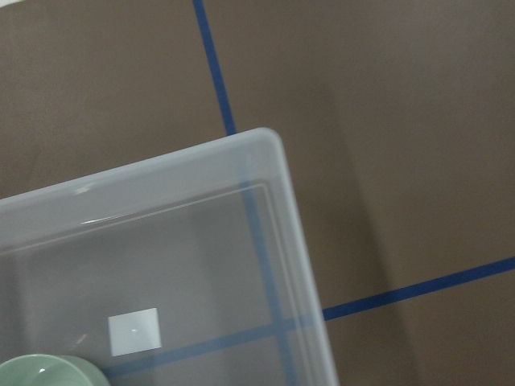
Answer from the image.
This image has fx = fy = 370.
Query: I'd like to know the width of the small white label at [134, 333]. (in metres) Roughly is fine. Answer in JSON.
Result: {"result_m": 0.04}
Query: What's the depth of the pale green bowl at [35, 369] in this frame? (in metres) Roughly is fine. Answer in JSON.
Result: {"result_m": 0.30}
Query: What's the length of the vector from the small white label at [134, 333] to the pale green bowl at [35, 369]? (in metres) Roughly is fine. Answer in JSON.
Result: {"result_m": 0.09}
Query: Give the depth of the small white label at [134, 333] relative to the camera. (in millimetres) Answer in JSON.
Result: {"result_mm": 306}
